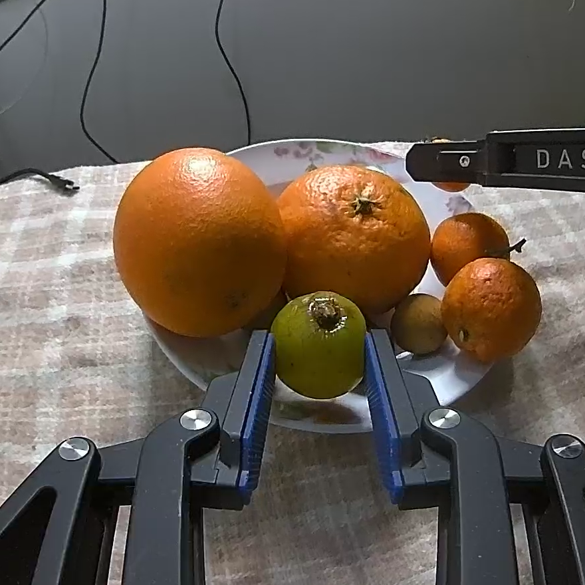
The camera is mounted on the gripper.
Q: If the photo were rotated 180 degrees, which side of the green fruit located at <318, 330> would the biggest orange located at <199, 252> be on, left or right?
A: Right
Q: Looking at this photo, which side of the biggest orange located at <199, 252> holds the green fruit located at <318, 330>, right or left?
A: Right
Q: Is the arm less likely to bump nearby things while moving the biggest orange located at <199, 252> than while moving the green fruit located at <318, 330>?
A: No
Q: Which would hide a larger part of the camera image when carried close to the lens, the green fruit located at <318, 330> or the biggest orange located at <199, 252>?
A: The biggest orange
